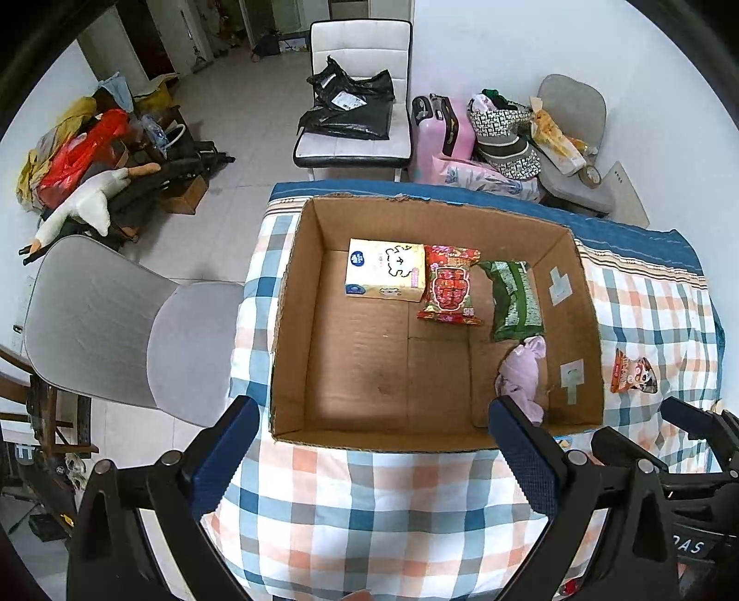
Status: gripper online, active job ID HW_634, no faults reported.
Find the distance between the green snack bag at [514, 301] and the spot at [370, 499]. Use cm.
29.4
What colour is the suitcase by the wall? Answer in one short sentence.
The suitcase is pink.
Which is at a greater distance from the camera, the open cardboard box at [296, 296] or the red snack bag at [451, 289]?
red snack bag
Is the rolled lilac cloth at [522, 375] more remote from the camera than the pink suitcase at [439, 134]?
no
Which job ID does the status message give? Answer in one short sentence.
The active job ID is HW_634.
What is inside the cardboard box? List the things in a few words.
Tissue pack, two snack bags, bunched cloth.
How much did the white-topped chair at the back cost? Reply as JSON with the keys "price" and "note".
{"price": null, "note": "The photo doesn't show what the chair cost, so I can't tell."}
